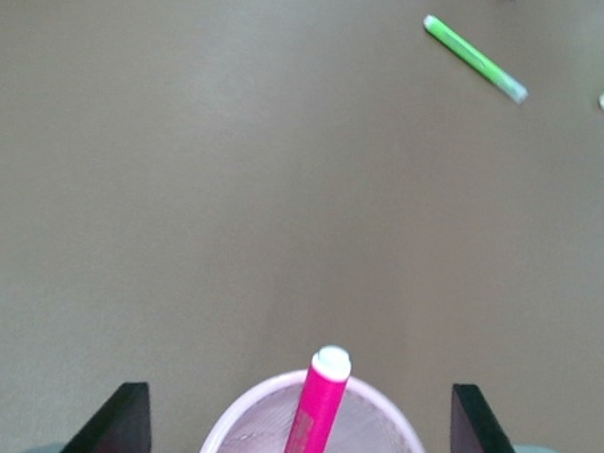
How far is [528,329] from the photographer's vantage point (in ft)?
1.208

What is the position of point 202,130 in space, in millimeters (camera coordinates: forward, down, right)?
(385, -71, -73)

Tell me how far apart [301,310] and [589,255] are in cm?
26.8

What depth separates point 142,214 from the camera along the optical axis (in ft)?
1.093

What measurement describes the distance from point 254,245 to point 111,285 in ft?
0.294

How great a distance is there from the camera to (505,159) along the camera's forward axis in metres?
0.468

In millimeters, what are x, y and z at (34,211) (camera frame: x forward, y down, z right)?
(314, -9, -157)

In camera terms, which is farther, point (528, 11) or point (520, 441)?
point (528, 11)

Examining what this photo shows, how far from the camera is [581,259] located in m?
0.423

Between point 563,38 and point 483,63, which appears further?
point 563,38

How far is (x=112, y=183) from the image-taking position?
0.339m

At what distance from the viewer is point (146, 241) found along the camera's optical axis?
32.4 cm

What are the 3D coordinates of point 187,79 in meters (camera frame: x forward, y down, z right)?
(0.409, -0.116, -0.090)

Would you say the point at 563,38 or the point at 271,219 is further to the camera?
the point at 563,38

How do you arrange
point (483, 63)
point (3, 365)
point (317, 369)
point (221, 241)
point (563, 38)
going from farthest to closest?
point (563, 38)
point (483, 63)
point (221, 241)
point (3, 365)
point (317, 369)

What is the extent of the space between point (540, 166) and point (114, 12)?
0.404 meters

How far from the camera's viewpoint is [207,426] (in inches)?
10.87

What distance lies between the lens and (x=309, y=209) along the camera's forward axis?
0.372 m

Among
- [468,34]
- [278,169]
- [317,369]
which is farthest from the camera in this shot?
[468,34]

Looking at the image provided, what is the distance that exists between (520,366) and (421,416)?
88mm

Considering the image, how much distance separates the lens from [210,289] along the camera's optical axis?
31.9 centimetres

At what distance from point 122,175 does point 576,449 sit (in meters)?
0.342

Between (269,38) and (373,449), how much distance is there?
0.369 m
